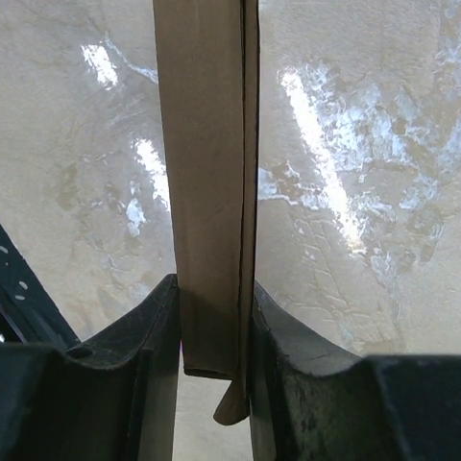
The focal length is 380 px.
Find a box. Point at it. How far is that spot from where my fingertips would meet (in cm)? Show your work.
Where the fingertips would meet: pixel (211, 281), depth ≈ 14.9 cm
Box: pixel (207, 173), depth ≈ 11.1 cm
Ahead = object depth - fingertip depth = 11.1 - 14.9 = -3.8 cm
Right of the fingertips ≈ -0.1 cm
Down from the fingertips ≈ -3.6 cm
Straight-line distance = √(ahead² + right² + down²) = √((-3.8)² + (-0.1)² + (-3.6)²) = 5.2 cm
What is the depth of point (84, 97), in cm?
18.7
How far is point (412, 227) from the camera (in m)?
0.199
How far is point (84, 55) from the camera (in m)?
0.181
